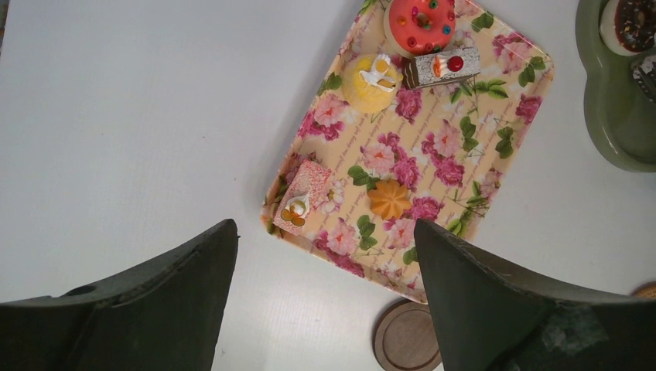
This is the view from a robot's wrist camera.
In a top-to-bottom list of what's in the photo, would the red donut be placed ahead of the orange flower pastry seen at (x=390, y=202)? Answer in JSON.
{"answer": "yes"}
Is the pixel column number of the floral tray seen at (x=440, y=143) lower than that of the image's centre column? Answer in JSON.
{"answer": "no"}
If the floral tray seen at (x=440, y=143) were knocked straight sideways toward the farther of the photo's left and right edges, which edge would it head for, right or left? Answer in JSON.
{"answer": "left"}
